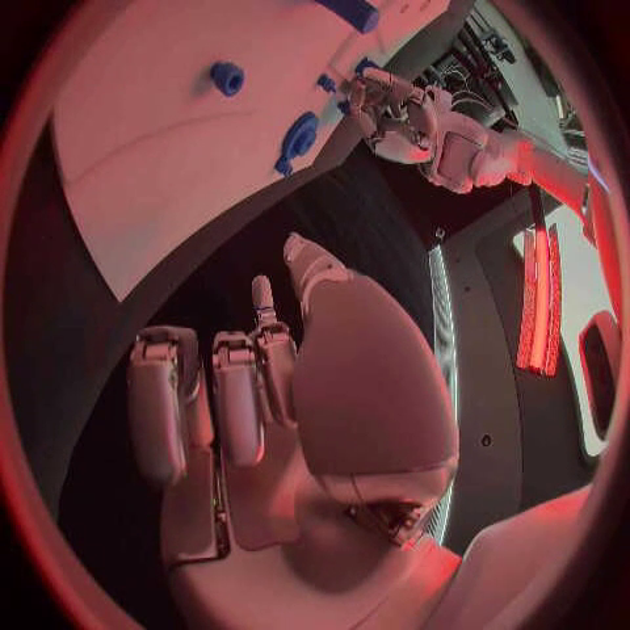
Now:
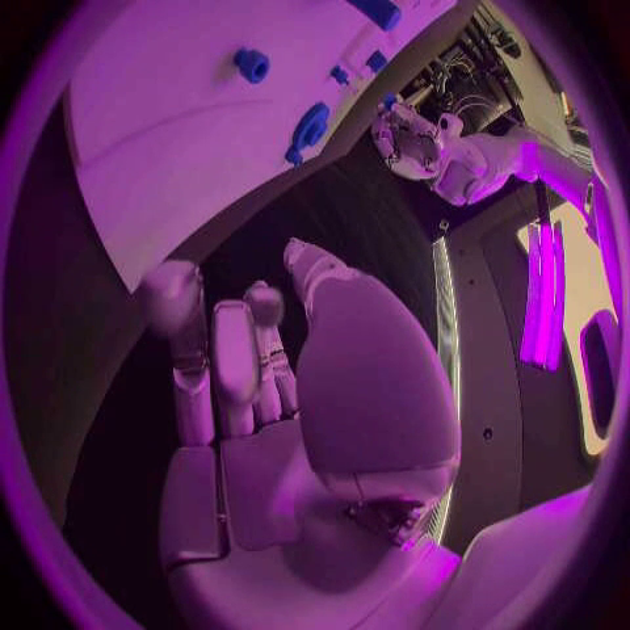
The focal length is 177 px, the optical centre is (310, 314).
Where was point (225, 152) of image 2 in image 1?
[211, 164]
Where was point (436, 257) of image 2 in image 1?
[432, 265]
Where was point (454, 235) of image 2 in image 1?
[450, 243]
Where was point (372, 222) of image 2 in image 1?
[367, 231]
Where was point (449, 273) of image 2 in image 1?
[445, 280]
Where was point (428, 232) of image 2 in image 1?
[424, 241]
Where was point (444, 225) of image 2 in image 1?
[440, 233]
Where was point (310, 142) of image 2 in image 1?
[300, 152]
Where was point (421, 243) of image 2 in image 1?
[418, 251]
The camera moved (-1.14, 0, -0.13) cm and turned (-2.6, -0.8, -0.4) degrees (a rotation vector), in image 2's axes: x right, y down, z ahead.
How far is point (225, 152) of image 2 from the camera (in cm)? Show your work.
Match in image 1: (211, 164)
Lens distortion: too large to triangulate
Depth by eye: about 11.6 cm
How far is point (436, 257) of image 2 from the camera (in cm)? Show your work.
Match in image 1: (432, 265)
Lens distortion: too large to triangulate
Depth by eye: about 202.6 cm
